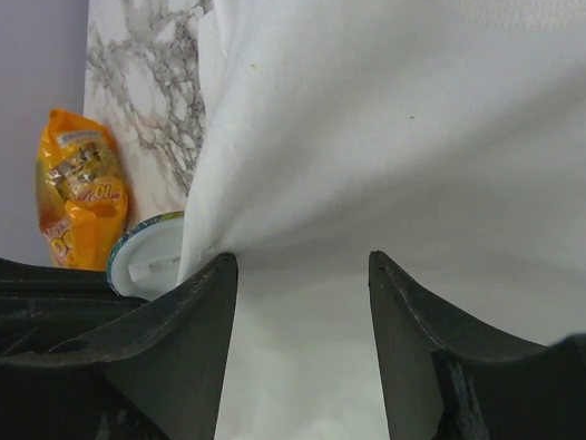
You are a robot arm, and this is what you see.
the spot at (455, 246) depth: 18.9 centimeters
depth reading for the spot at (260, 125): 13.2 centimeters
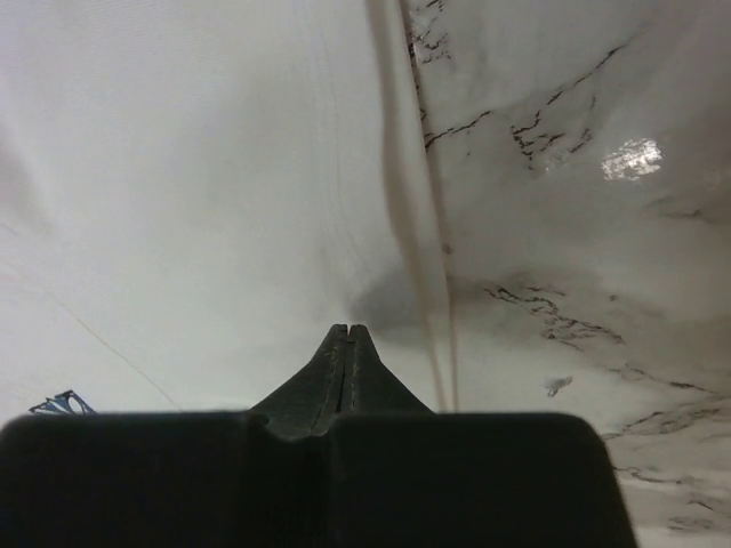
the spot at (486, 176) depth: 11.4 centimeters
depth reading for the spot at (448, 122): 10.9 centimeters
